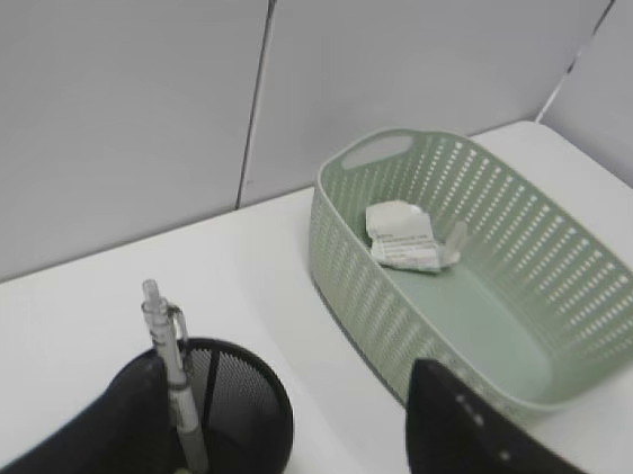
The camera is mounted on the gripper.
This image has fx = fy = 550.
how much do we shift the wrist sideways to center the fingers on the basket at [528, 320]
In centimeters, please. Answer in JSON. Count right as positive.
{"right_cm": 18.1}
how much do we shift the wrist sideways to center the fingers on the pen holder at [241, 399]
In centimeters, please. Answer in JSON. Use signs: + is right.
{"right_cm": -2.0}
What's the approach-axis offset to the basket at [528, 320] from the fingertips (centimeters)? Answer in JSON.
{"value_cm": 26.0}
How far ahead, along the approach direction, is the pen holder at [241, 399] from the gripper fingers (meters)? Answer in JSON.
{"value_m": 0.135}
